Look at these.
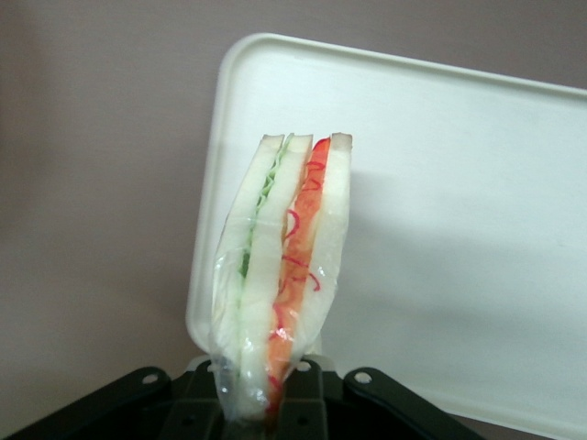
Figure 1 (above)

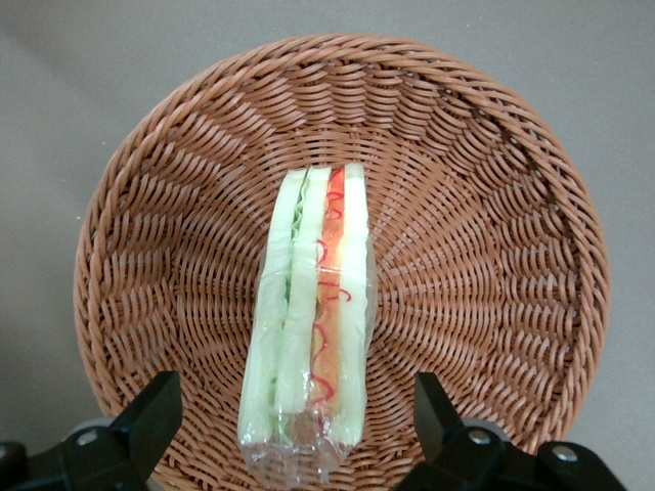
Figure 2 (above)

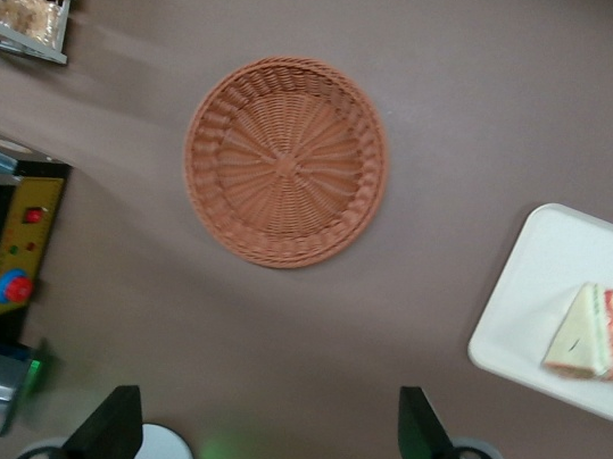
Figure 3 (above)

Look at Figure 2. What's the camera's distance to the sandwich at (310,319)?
Approximately 0.167 metres.
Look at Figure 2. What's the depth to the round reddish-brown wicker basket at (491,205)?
Approximately 0.248 metres.
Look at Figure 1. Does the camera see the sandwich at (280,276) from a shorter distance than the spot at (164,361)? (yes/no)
Yes.
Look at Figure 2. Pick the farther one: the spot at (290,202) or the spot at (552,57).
The spot at (552,57).
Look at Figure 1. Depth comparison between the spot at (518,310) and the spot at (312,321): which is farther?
The spot at (518,310).
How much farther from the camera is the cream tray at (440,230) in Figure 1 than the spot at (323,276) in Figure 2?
0.102 metres.
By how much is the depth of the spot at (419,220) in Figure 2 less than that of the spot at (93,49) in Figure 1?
0.038 metres.
